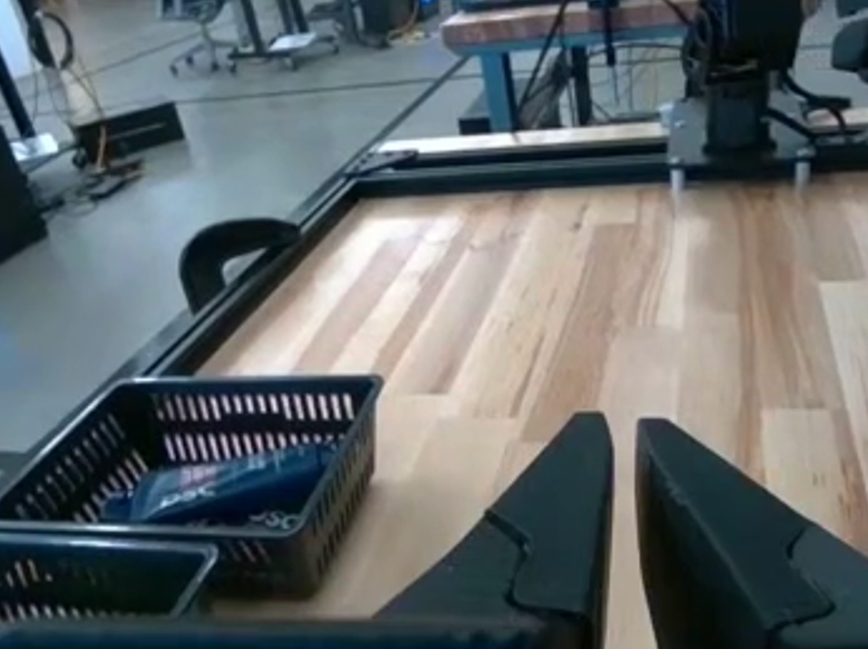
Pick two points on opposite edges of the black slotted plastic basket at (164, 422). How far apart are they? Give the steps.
Real span ≈ 16.2 cm
Edges: (11, 486), (367, 486)
Apparent span = 367 − 11 = 356 px
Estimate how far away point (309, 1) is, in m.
5.420
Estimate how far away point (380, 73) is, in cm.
487.1
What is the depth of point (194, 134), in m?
4.505
